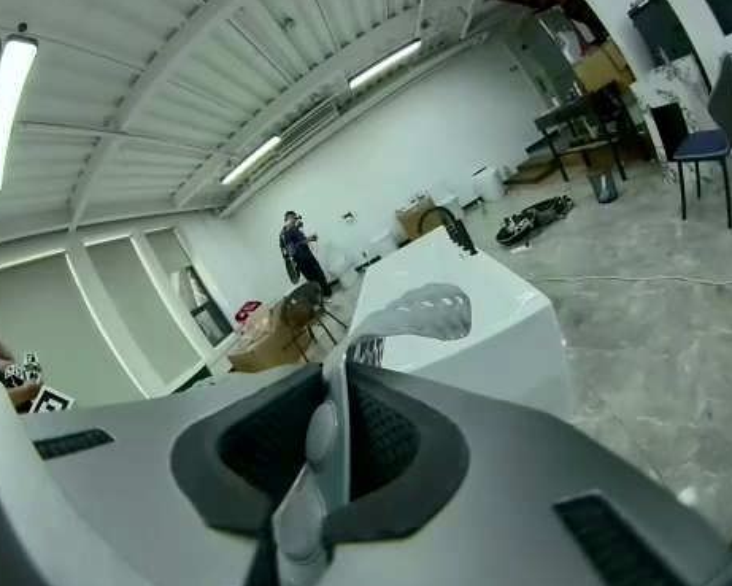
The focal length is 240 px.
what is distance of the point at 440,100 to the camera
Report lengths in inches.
135.4 inches
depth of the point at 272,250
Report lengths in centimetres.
472.8 centimetres
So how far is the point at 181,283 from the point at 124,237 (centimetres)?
116.4 centimetres
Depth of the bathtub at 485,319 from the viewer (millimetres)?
726 millimetres
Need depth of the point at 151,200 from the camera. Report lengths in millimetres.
2501 millimetres
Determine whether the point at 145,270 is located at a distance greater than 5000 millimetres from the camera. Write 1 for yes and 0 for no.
0
